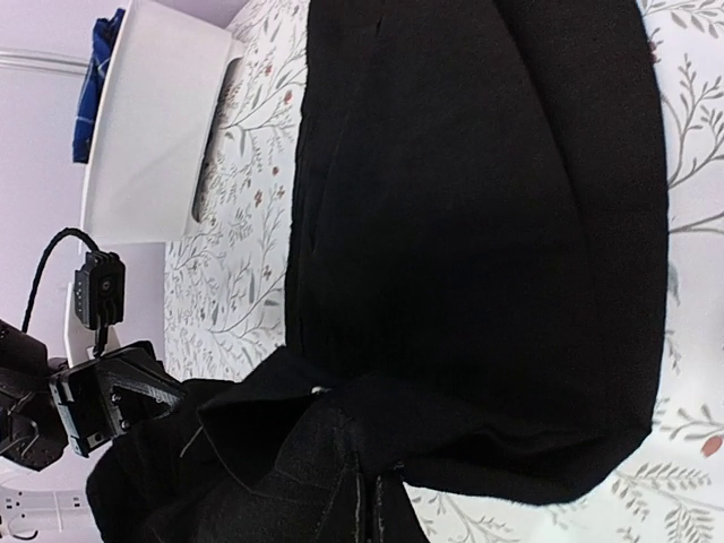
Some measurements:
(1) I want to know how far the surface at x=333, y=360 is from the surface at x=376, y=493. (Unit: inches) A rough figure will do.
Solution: 7 inches
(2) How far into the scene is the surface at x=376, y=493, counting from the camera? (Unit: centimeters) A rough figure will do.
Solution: 7 centimeters
